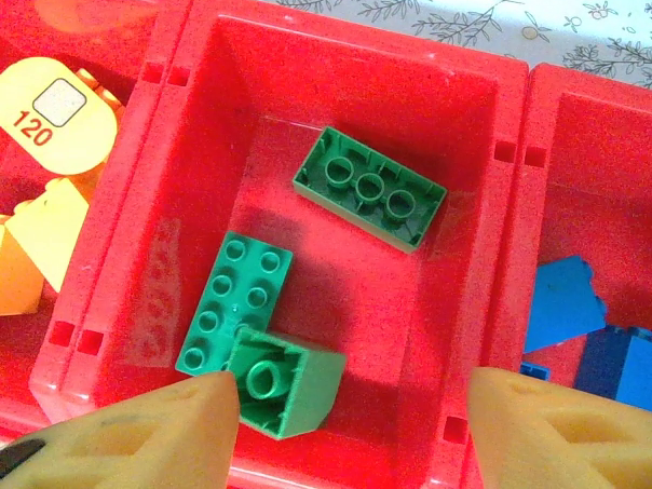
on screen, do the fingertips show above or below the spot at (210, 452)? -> The fingertips appear above the spot at (210, 452) in the image.
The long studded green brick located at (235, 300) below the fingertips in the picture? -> No.
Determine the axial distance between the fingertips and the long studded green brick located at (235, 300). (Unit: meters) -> About 0.083 m along the axis.
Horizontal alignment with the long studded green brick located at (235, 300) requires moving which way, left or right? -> The answer is left.
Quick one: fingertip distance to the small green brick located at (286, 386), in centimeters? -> Approximately 7.9 cm.
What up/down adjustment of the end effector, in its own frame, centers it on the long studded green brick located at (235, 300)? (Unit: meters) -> It's 0.033 m down in the gripper's frame.
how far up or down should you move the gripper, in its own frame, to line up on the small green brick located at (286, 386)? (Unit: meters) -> Move the gripper 0.053 m down.
